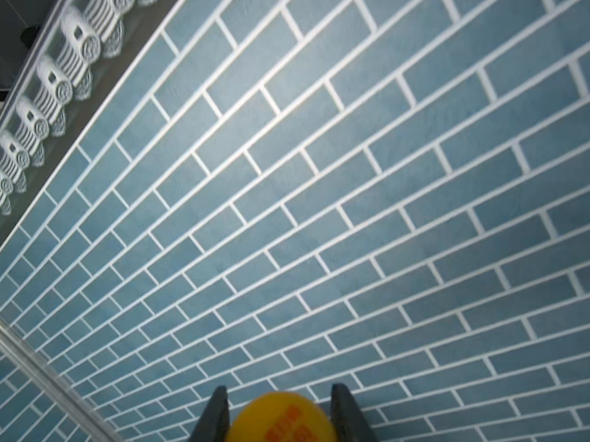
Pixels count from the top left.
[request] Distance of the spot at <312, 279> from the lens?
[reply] 440mm
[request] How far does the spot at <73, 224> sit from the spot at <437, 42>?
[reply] 590mm
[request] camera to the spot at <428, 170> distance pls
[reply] 353mm
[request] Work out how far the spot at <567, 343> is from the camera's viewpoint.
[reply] 396mm
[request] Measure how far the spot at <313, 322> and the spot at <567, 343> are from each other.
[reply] 329mm
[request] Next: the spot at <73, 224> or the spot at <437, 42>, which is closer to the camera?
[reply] The spot at <437, 42>
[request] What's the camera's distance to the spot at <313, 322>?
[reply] 471mm
